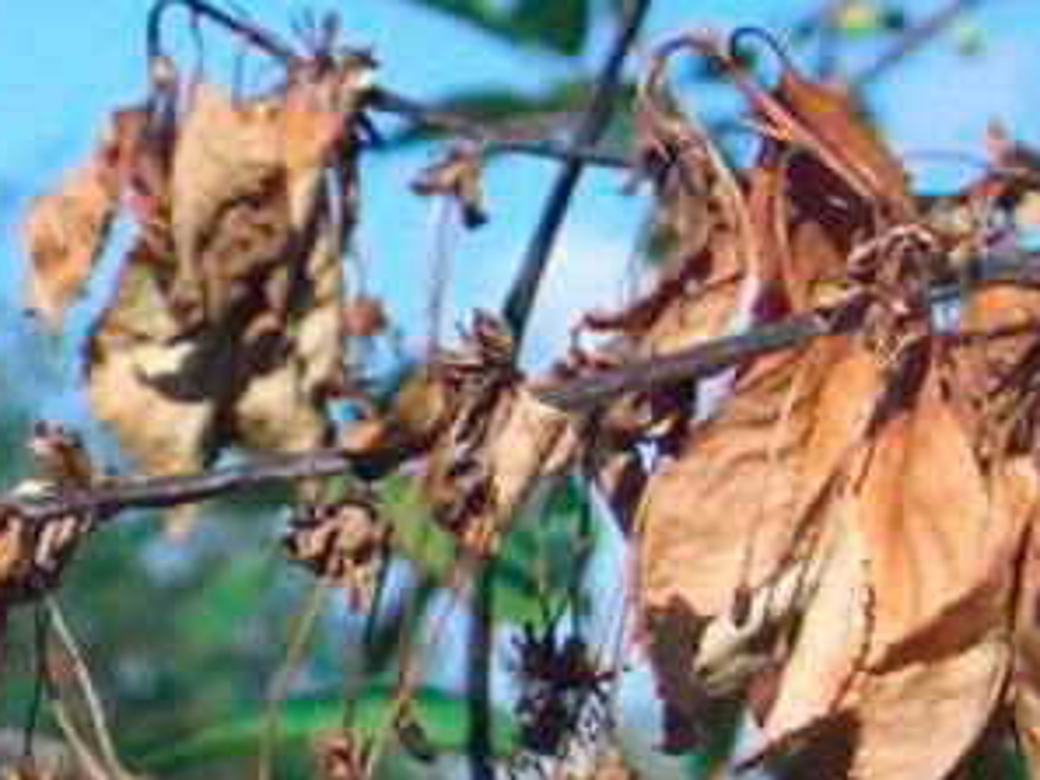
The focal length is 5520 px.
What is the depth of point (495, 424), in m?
0.646
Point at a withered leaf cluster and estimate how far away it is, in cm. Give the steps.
Location: (211, 264)
Endpoints: (162, 473), (295, 64)
Size in pixels = sqrt((295 - 162)**2 + (473 - 64)**2) = 430 px
Physical size ~ 6.5 cm
Distance = focal length * physical size / size in pixels = 5520 * 6.5 / 430 = 83.4 cm
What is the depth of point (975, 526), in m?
0.616
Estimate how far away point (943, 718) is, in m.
0.616
